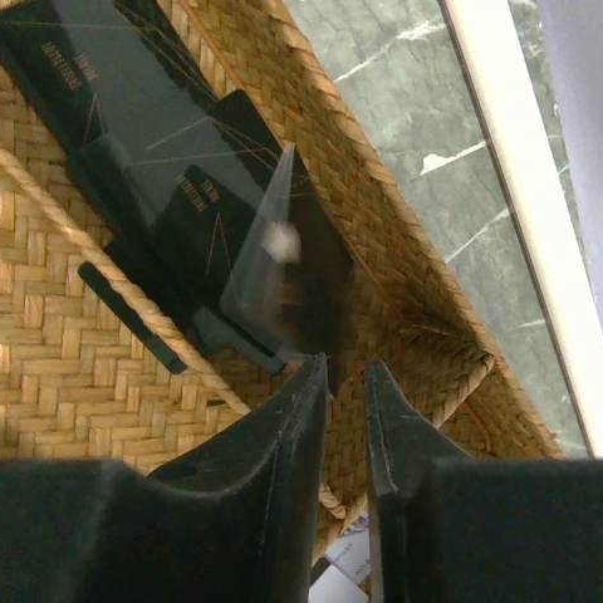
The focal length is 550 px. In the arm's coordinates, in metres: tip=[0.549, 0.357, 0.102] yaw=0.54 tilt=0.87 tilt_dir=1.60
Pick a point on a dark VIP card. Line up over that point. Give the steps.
Dark VIP card: at (93, 55)
Spot straight below the gripper: (249, 321)
Error right in the image ≈ -0.051 m
Error up in the image ≈ 0.094 m
Image right, in the arm's axes = (cos(yaw), sin(yaw)) = (cos(0.54), sin(0.54)) = (0.858, 0.514)
Image up, in the arm's axes = (-sin(yaw), cos(yaw)) = (-0.514, 0.858)
Move = error right × image right + error up × image up = -0.051 × (0.858, 0.514) + 0.094 × (-0.514, 0.858) = (-0.092, 0.054) m
Goal = tip + move = (0.549, 0.357) + (-0.092, 0.054) = (0.457, 0.411) m
Distance to move = √((-0.092)² + 0.054²) = 0.107 m
Lined up before moving (within 0.02 m)? 0.107 ≥ 0.02, so no
